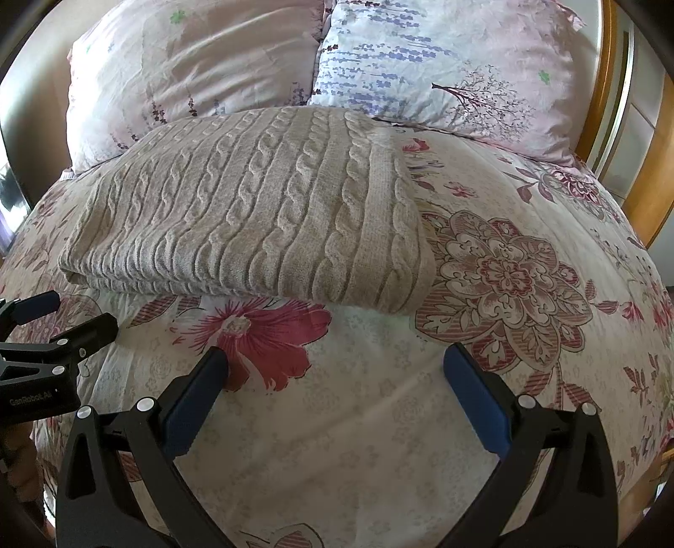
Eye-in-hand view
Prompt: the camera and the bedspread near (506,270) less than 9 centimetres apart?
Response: No.

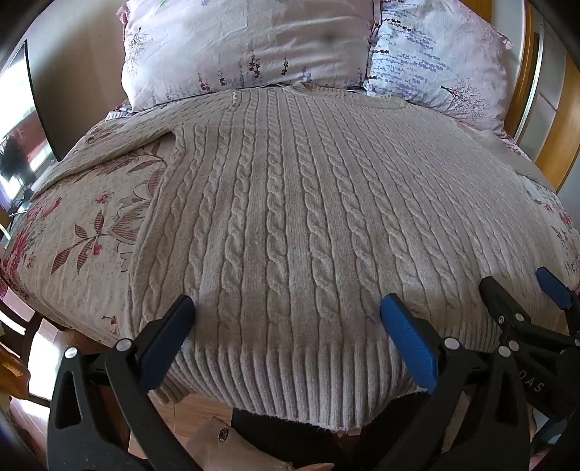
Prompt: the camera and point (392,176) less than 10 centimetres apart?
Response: No.

